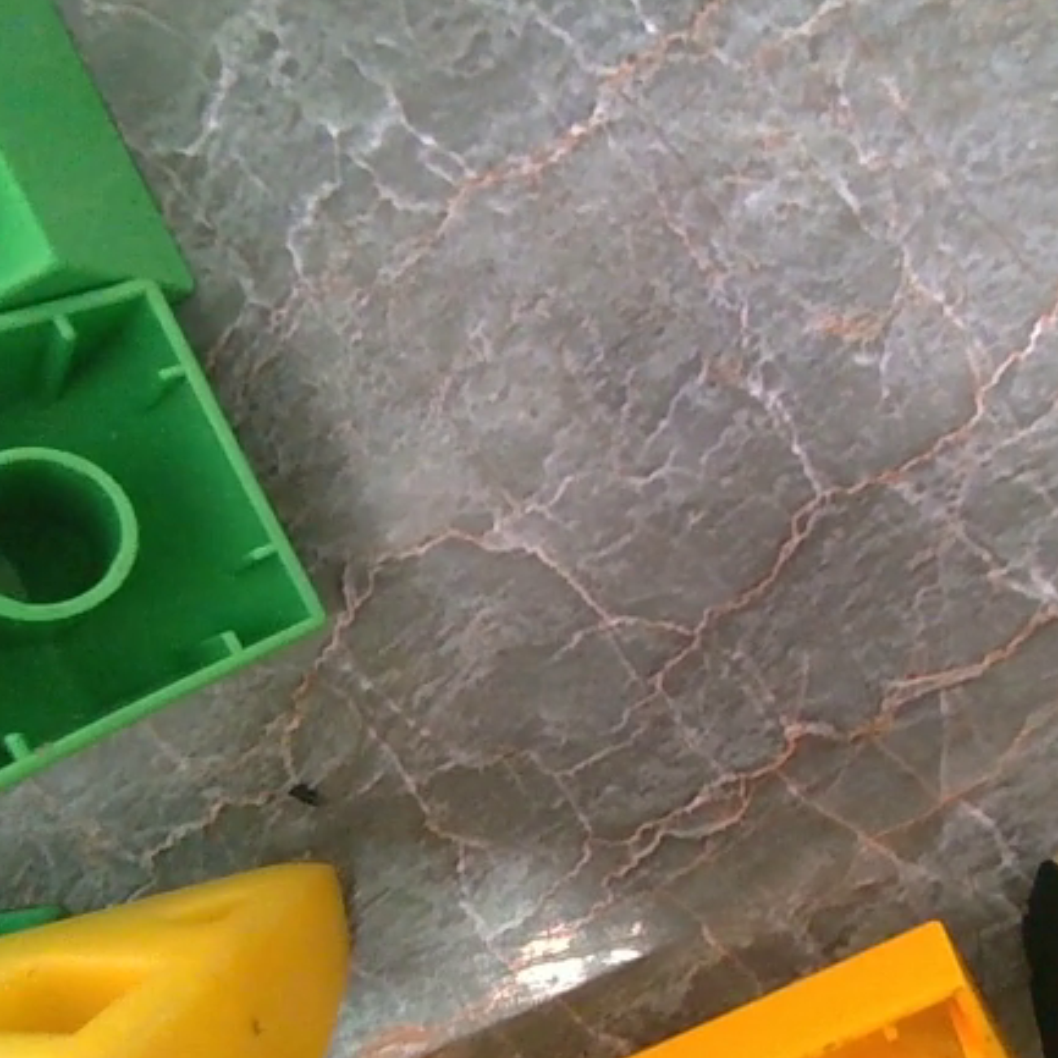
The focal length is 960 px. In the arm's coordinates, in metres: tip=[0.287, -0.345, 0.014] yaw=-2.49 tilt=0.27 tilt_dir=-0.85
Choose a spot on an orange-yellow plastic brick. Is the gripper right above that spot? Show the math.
Orange-yellow plastic brick: at (878, 1051)
Where the gripper would land: (670, 911)
Gap right in the picture ~ 0.019 m
Gap up in the picture ~ -0.010 m
Picture right, in the arm's axes = (cos(yaw), sin(yaw)) = (cos(-2.49), sin(-2.49)) = (-0.795, -0.606)
Picture up, in the arm's axes = (-sin(yaw), cos(yaw)) = (0.606, -0.795)
Move = gap right * picture right + gap up * picture up = 0.019 * (-0.795, -0.606) + (-0.010) * (0.606, -0.795) = (-0.021, -0.004) m
New position = tip + move = (0.287, -0.345) + (-0.021, -0.004) = (0.266, -0.349) m
Distance to move = sqrt((-0.021)**2 + (-0.004)**2) = 0.021 m
Lined up (within 0.02 m)? 0.021 >= 0.02, so no
